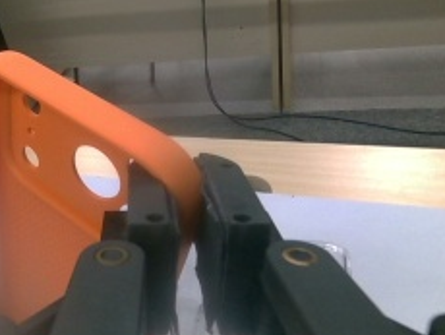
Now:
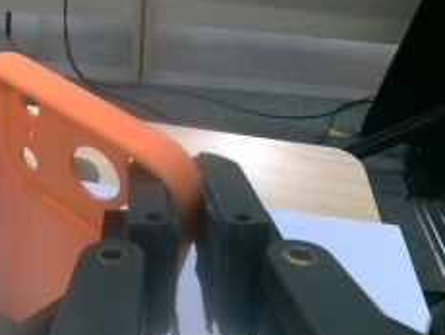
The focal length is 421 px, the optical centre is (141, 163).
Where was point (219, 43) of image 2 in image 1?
[364, 63]
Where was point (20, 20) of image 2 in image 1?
[162, 68]
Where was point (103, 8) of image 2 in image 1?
[241, 47]
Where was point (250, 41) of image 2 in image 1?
[400, 57]
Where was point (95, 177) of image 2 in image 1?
[267, 190]
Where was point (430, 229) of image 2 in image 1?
out of view
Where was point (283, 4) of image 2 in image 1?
[436, 13]
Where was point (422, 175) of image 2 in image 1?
out of view
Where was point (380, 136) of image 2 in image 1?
out of view
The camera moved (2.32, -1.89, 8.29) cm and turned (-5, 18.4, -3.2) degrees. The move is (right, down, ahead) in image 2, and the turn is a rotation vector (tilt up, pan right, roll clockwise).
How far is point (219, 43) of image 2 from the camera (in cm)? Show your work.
Match in image 1: (364, 63)
Lens distortion: small
Corrected for the turn = (364, 63) rotated by (5, -18.4, 3.2) degrees = (220, 44)
Parallax in x = 220 - 219 = 1 px, too small to triangulate
Depth: about 181.7 cm
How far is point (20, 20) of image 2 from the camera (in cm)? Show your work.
Match in image 1: (162, 68)
Lens distortion: small
Corrected for the turn = (162, 68) rotated by (5, -18.4, 3.2) degrees = (30, 22)
Parallax in x = 30 - 20 = 10 px
Pixels from centre = 30 - 141 = -111 px
Depth = (focal length * move right - pixels from centre * move ahead) / parallax = (421 * 2.32 - (-111) * 8.29) / 10 = (976.72 - (-920.19)) / 10 = 1896.91 / 10 = 189.7 cm
